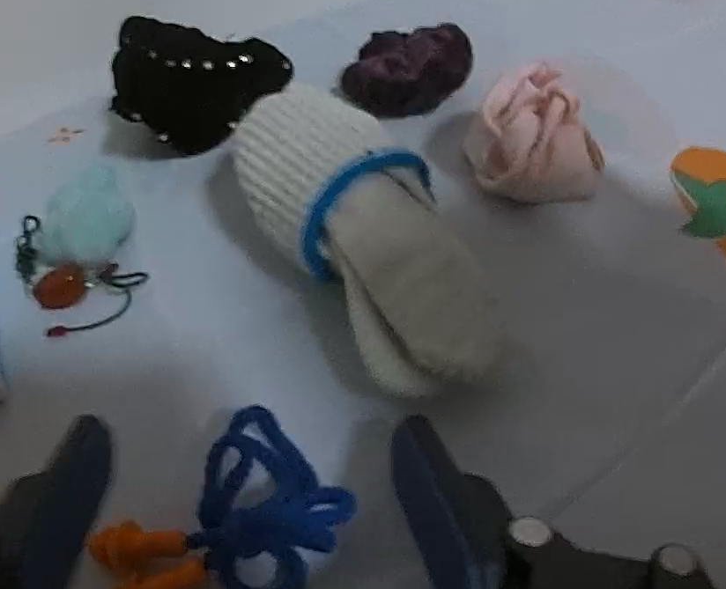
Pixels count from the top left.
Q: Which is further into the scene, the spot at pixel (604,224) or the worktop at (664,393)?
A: Probably the spot at pixel (604,224).
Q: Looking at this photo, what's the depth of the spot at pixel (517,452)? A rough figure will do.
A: Looks like 13cm.
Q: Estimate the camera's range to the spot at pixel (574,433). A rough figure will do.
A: Somewhere near 13cm.
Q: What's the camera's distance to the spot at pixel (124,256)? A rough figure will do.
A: Around 18cm.
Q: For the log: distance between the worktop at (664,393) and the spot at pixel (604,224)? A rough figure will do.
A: roughly 7cm
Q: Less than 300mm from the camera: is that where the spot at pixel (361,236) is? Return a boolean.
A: true
